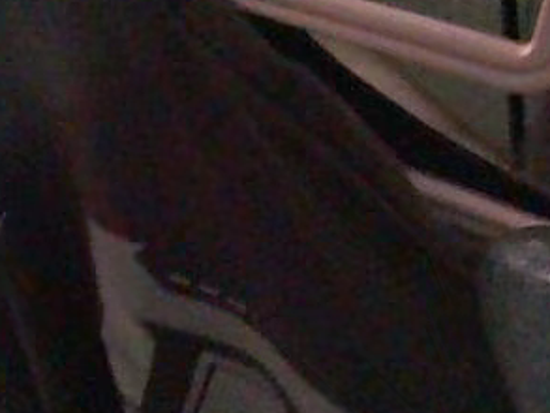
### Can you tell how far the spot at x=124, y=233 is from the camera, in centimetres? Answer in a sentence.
The z-distance from the camera to the spot at x=124, y=233 is 24.6 centimetres.

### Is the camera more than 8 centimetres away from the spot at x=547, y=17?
yes

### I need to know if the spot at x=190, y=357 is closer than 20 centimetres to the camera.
no

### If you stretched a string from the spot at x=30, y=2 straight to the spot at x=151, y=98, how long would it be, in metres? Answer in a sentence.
The estimated distance from the spot at x=151, y=98 to the spot at x=30, y=2 is 0.044 metres.

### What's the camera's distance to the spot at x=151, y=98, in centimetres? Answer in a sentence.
Relative to the camera, the spot at x=151, y=98 sits at a depth of 19.5 centimetres.

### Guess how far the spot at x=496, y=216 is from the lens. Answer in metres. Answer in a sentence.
The spot at x=496, y=216 lies at roughly 0.165 metres from the camera.

